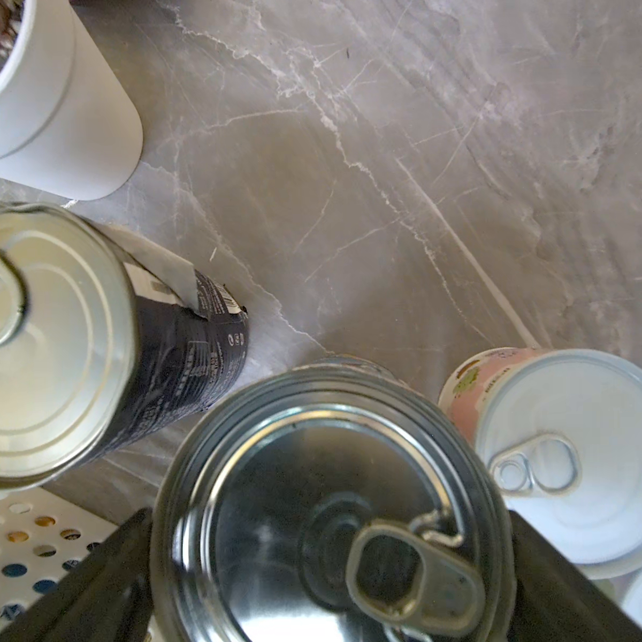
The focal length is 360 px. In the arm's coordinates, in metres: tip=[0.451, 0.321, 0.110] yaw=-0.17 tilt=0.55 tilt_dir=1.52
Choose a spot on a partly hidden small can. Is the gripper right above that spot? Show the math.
Partly hidden small can: pixel (571, 424)
Spot straight below the gripper: (321, 529)
Gap right in the image ≈ 0.088 m
Gap up in the image ≈ 0.020 m
Image right, in the arm's axes = (cos(yaw), sin(yaw)) = (cos(-0.17), sin(-0.17)) = (0.986, -0.169)
Image up, in the arm's axes = (-sin(yaw), cos(yaw)) = (0.169, 0.986)
Move = gap right · image right + gap up · image up = 0.088 · (0.986, -0.169) + 0.020 · (0.169, 0.986) = (0.090, 0.005) m
Goal = tip + move = (0.451, 0.321) + (0.090, 0.005) = (0.541, 0.326) m
Distance to move = √(0.090² + 0.005²) = 0.090 m
Lined up (within 0.02 m)? 0.090 ≥ 0.02, so no
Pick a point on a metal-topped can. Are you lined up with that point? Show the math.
Metal-topped can: pixel (54, 342)
Spot straight below the gripper: (321, 529)
Gap right in the image ≈ -0.074 m
Gap up in the image ≈ 0.046 m
Image right, in the arm's axes = (cos(yaw), sin(yaw)) = (cos(-0.17), sin(-0.17)) = (0.986, -0.169)
Image up, in the arm's axes = (-sin(yaw), cos(yaw)) = (0.169, 0.986)
Move = gap right · image right + gap up · image up = -0.074 · (0.986, -0.169) + 0.046 · (0.169, 0.986) = (-0.065, 0.058) m
Goal = tip + move = (0.451, 0.321) + (-0.065, 0.058) = (0.386, 0.379) m
Distance to move = √((-0.065)² + 0.058²) = 0.087 m
Lined up (within 0.02 m)? 0.087 ≥ 0.02, so no
